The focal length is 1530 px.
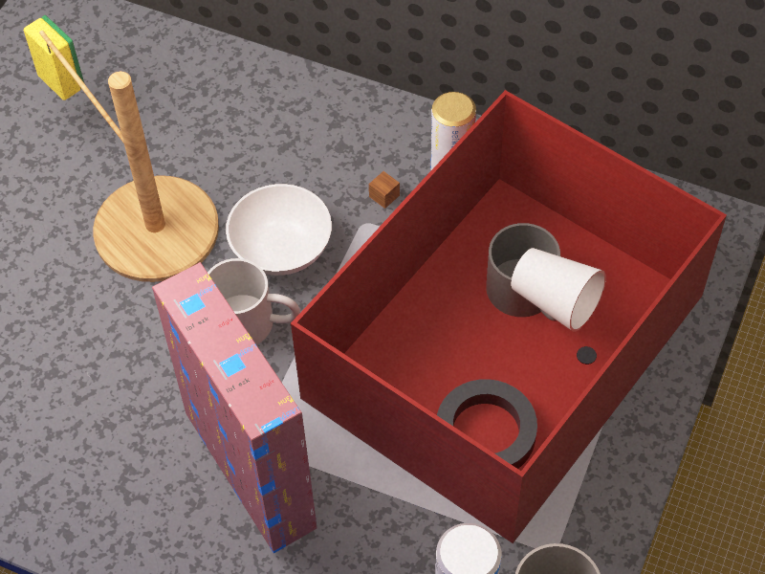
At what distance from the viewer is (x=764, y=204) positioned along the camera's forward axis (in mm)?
2091

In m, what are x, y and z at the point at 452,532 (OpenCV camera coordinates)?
(0.072, 0.250, 1.558)

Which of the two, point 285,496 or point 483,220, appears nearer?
point 285,496

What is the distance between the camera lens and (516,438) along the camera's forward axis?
171.8 centimetres

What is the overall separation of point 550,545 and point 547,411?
22.9 centimetres

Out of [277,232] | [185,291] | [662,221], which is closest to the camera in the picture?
[185,291]

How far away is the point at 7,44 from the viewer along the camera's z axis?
2.080m

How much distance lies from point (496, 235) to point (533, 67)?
1.164 feet

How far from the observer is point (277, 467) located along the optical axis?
59.89 inches

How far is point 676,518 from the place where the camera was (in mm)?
2464

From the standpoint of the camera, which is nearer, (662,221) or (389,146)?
(662,221)

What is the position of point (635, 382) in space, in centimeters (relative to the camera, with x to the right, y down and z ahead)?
(29.4, 11.1, 177.9)

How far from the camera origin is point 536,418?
5.768 feet

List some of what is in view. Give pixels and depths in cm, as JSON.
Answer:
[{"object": "box", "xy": [238, 407], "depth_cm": 146.5}, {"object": "bowl", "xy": [279, 229], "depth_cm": 190.5}]

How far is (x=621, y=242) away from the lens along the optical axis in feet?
6.127

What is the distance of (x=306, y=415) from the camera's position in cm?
176.8

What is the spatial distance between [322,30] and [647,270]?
24.45 inches

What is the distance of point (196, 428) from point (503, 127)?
0.514 meters
